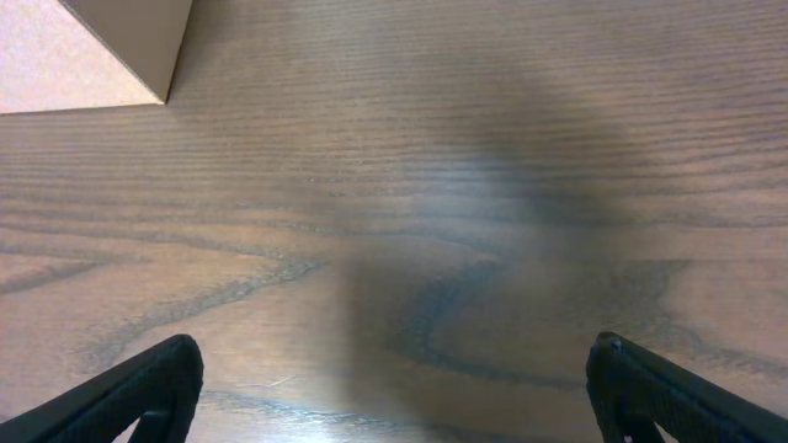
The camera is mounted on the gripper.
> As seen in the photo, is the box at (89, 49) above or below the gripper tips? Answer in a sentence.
In the photo, the box at (89, 49) is above the gripper tips.
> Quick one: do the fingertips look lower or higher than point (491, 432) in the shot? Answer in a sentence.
In the shot, the fingertips appear higher than point (491, 432).
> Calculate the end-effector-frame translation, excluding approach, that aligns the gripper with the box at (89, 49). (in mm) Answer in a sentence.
In the wrist camera view, aligning the jaws with the box at (89, 49) takes a move of 149 mm left and 67 mm up.
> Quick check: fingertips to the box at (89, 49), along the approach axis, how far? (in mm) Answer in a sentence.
The fingertips would draw level with the box at (89, 49) after a forward move of 139 mm.
